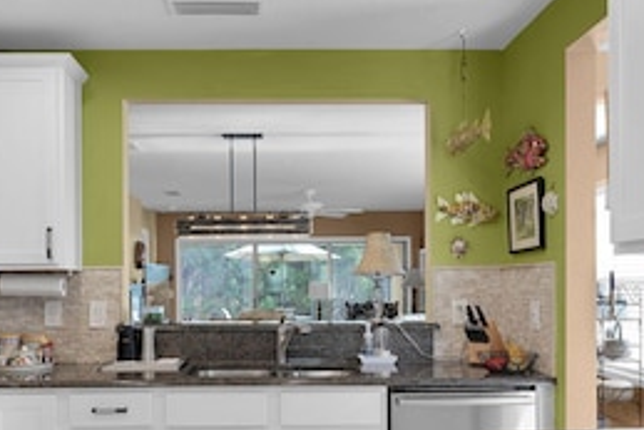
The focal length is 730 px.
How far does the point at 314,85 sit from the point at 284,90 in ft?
0.47

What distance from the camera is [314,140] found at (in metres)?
6.19

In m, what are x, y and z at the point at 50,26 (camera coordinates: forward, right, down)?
(3.16, -1.17, -0.80)

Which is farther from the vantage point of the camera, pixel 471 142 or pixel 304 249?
pixel 304 249

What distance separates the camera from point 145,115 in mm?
5221

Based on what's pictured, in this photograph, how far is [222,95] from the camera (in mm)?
3502

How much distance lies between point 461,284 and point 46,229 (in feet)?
6.34

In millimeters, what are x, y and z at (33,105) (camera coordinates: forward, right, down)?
(3132, -1251, -463)

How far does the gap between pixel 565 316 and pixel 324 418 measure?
104cm

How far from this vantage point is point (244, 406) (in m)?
2.81

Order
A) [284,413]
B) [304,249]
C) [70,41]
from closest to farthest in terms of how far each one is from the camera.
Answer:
1. [284,413]
2. [70,41]
3. [304,249]

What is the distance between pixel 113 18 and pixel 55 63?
1.08 ft

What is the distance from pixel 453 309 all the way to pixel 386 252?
55cm

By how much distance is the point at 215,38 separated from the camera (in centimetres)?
336

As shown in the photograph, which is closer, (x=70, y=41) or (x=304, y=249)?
(x=70, y=41)

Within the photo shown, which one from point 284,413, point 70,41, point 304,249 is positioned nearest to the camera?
point 284,413

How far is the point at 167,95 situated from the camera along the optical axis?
349 centimetres

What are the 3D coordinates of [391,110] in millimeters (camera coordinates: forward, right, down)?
(5219, 472, -707)

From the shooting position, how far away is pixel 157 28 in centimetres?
321

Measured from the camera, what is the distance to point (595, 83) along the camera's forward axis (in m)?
3.04

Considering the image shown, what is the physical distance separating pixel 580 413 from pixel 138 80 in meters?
2.45

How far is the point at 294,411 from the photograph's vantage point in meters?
2.82
